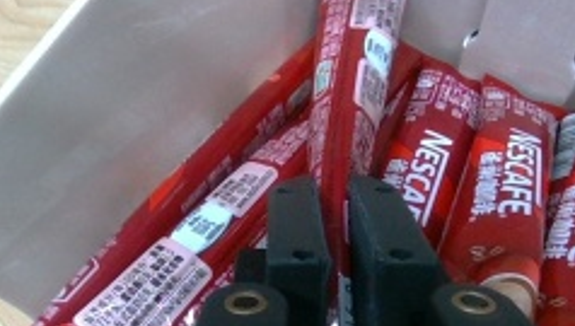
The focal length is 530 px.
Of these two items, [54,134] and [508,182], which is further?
[508,182]

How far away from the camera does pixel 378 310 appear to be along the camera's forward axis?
3.03 inches

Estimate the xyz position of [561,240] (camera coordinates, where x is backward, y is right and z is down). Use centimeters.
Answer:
(-11.6, 6.1, 1.7)

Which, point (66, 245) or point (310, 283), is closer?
point (310, 283)

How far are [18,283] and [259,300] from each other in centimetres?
5.4

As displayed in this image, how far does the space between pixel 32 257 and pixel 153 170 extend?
1.30 inches

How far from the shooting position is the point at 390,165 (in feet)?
0.41

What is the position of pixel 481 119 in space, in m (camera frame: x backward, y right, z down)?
(-0.147, 0.054, -0.012)

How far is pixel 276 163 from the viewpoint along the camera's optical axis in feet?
0.35

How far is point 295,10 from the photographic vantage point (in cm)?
15.4

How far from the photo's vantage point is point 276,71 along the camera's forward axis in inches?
5.94

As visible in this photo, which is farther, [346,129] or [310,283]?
[346,129]

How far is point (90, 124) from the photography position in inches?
3.95

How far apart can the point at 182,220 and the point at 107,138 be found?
0.077ft

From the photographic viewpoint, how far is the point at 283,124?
0.14 meters

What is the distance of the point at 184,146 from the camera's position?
0.418 feet

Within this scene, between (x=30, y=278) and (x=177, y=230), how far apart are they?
0.03m
